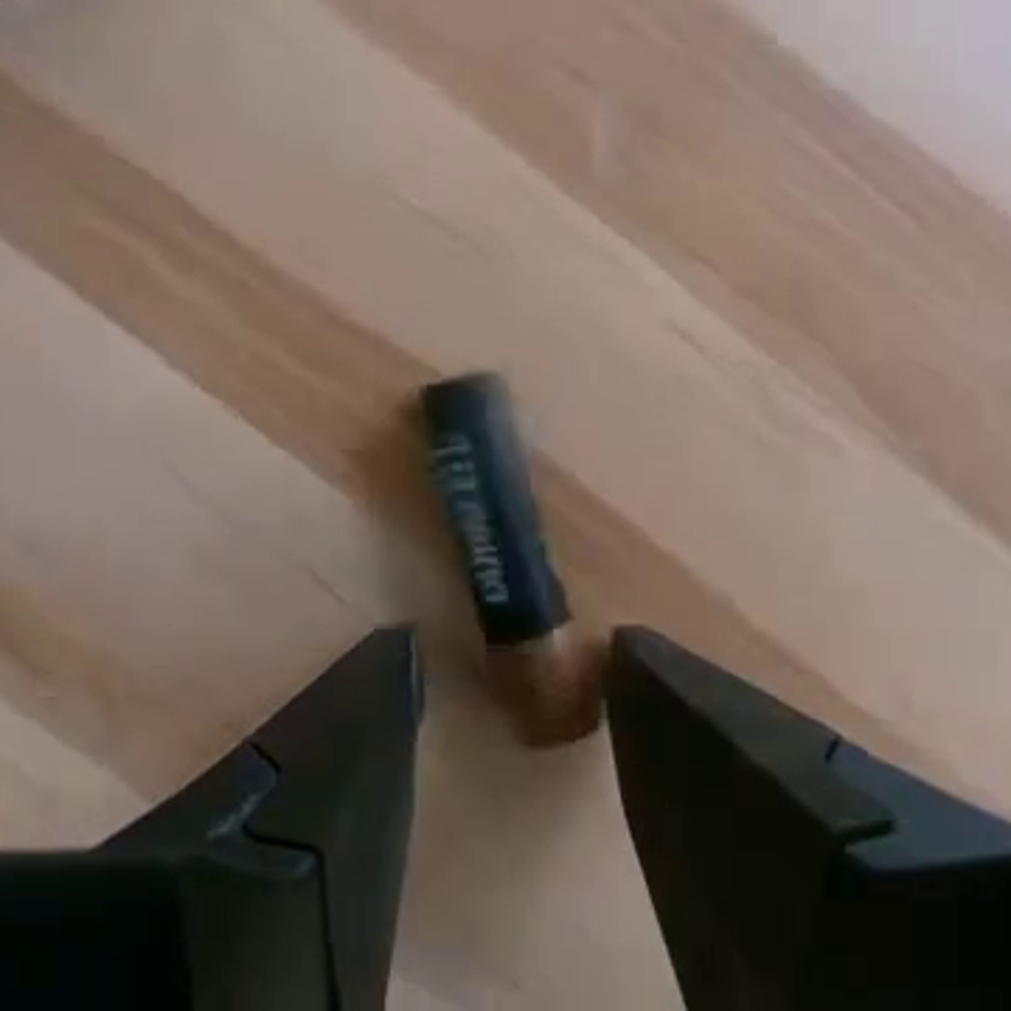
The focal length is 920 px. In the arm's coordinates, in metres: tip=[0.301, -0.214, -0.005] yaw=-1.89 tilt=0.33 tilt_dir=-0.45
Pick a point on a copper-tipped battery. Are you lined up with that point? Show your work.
Copper-tipped battery: at (540, 658)
Spot straight below the gripper: (522, 658)
Gap right in the image ~ 0.002 m
Gap up in the image ~ 0.000 m
Image right, in the arm's axes = (cos(yaw), sin(yaw)) = (cos(-1.89), sin(-1.89)) = (-0.314, -0.949)
Image up, in the arm's axes = (-sin(yaw), cos(yaw)) = (0.949, -0.314)
Move = gap right * image right + gap up * image up = 0.002 * (-0.314, -0.949) + 0.000 * (0.949, -0.314) = (-0.001, -0.002) m
New position = tip + move = (0.301, -0.214) + (-0.001, -0.002) = (0.300, -0.216) m
Length of the move = sqrt((-0.001)**2 + (-0.002)**2) = 0.002 m
Lined up (within 0.02 m)? 0.002 < 0.02, so yes
